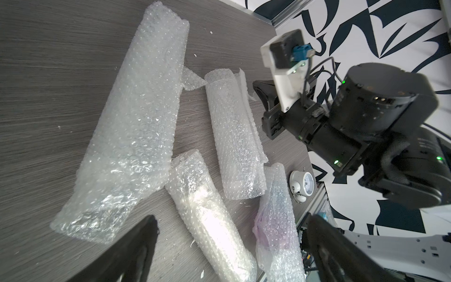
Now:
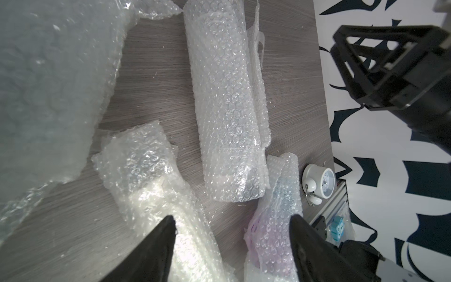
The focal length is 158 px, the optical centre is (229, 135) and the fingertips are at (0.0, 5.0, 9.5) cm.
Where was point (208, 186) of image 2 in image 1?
[227, 190]
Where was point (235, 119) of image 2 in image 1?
[244, 145]
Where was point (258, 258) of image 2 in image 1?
[266, 238]
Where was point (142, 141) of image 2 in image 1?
[194, 162]
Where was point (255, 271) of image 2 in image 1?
[265, 248]
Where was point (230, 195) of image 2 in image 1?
[243, 194]
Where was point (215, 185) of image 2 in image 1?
[232, 189]
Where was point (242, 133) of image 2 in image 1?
[248, 153]
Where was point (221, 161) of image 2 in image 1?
[236, 172]
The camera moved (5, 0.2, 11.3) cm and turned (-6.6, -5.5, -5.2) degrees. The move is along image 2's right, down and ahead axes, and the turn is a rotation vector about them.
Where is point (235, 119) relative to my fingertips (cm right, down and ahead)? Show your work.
Match in image 1: (244, 145)
Lens distortion: small
With the camera's turn undone = (244, 145) rotated by (6.6, 5.5, 5.2) degrees = (259, 129)
Shift in x = 259 − 235 = 24 px
Pixels from centre = 259 − 229 = 30 px
Depth = (focal length × move right − pixels from centre × move ahead) / shift = (158 × 5 − 30 × 11.3) / 24 = (790 − 339) / 24 = 451 / 24 = 18.8 cm
Right of the camera ≈ 0.6 cm
Down from the camera ≈ -1.8 cm
From the fingertips = (right, down, depth) − fingertips = (0.6, -1.8, 18.8) − (0.0, 5.0, 9.5) = (0.6, -6.8, 9.3) cm
Would the fingertips close on that exact spot? no
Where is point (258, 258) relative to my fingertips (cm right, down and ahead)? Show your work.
Match in image 1: (266, 238)
Lens distortion: small
With the camera's turn undone = (266, 238) rotated by (6.6, 5.5, 5.2) degrees = (271, 219)
Shift in y = 219 − 258 = -39 px
Pixels from centre = 219 − 135 = 84 px
Depth = (focal length × move down − pixels from centre × move ahead) / shift = (158 × 0.2 − 84 × 11.3) / (-39) = (31.6 − 949.2) / (-39) = -917.6 / (-39) = 23.5 cm
Right of the camera ≈ 4.3 cm
Down from the camera ≈ 17.2 cm
From the fingertips = (right, down, depth) − fingertips = (4.3, 17.2, 23.5) − (0.0, 5.0, 9.5) = (4.3, 12.2, 14.0) cm
Would the fingertips close on that exact spot? no
